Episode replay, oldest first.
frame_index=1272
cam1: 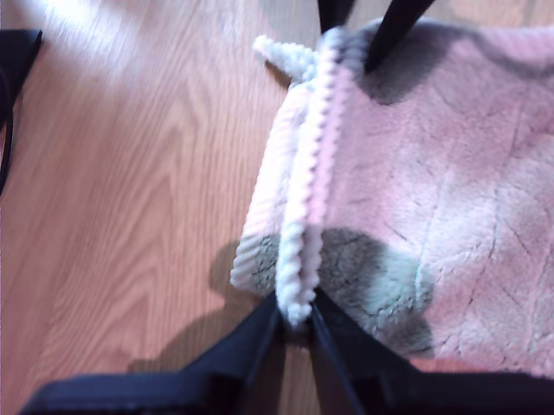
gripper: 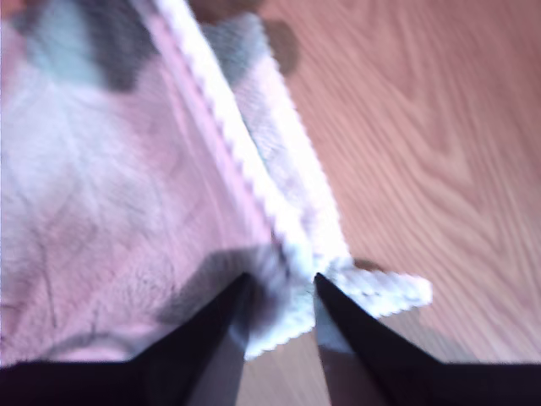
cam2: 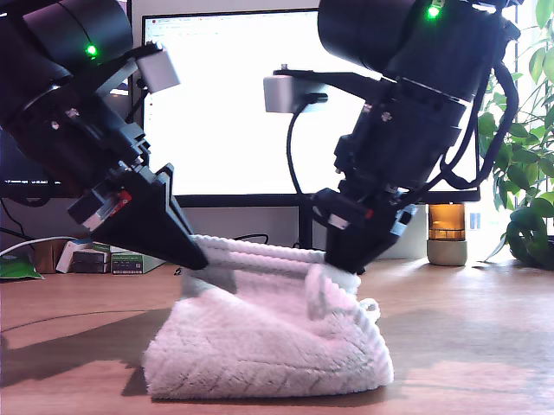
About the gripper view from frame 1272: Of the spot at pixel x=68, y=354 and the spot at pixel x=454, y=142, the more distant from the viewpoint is the spot at pixel x=454, y=142.
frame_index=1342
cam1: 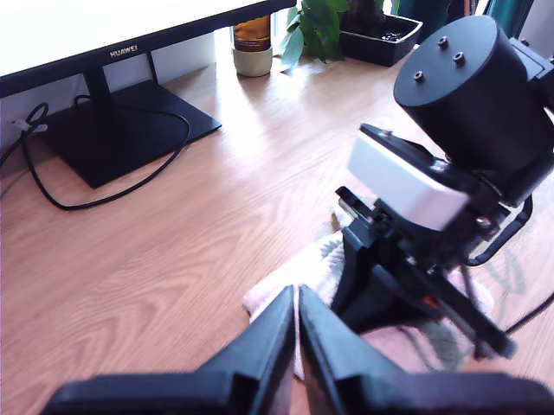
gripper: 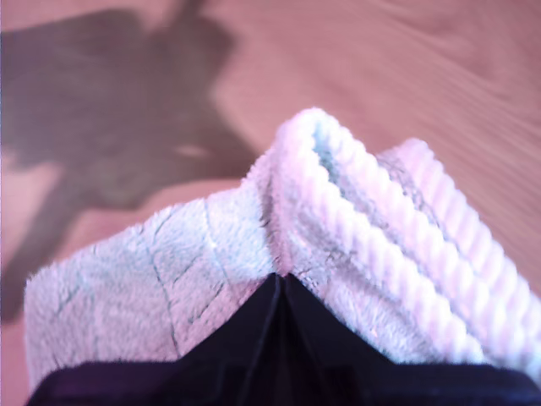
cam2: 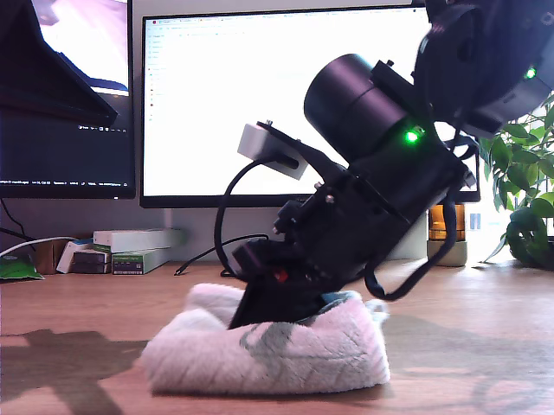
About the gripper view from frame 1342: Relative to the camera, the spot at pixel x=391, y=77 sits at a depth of six inches.
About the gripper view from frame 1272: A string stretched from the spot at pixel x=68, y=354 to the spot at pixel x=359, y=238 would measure five inches.
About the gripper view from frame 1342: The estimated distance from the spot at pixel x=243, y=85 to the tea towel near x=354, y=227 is four inches.
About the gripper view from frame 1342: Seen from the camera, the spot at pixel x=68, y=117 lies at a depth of seven inches.
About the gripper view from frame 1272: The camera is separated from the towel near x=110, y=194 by six inches.
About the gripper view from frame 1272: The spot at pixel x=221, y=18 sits seven inches from the camera.
